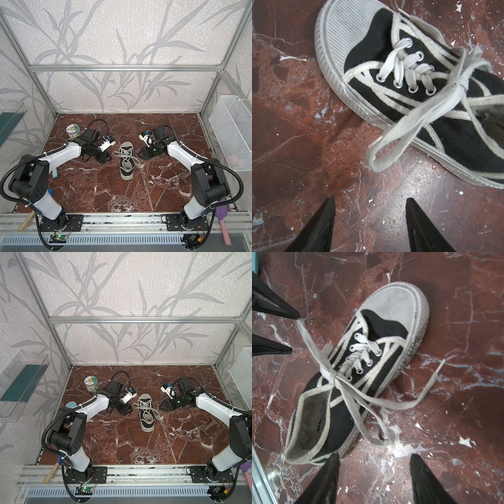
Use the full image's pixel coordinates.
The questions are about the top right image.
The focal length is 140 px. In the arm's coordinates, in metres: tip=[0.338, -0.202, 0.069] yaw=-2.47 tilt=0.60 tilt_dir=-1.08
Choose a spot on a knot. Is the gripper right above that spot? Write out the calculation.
Knot: pixel (460, 82)
Going straight down, the gripper lands at: (362, 183)
Gap right in the picture ~ 0.065 m
Gap up in the picture ~ 0.080 m
Picture right, in the arm's axes = (cos(yaw), sin(yaw)) = (cos(-2.47), sin(-2.47)) = (-0.783, -0.622)
Picture up, in the arm's axes = (-sin(yaw), cos(yaw)) = (0.622, -0.783)
Move = gap right * picture right + gap up * picture up = 0.065 * (-0.783, -0.622) + 0.080 * (0.622, -0.783) = (-0.001, -0.103) m
Target = tip + move = (0.338, -0.202) + (-0.001, -0.103) = (0.337, -0.305) m
Distance to move = sqrt((-0.001)**2 + (-0.103)**2) = 0.103 m
Lined up (within 0.02 m)? 0.103 >= 0.02, so no
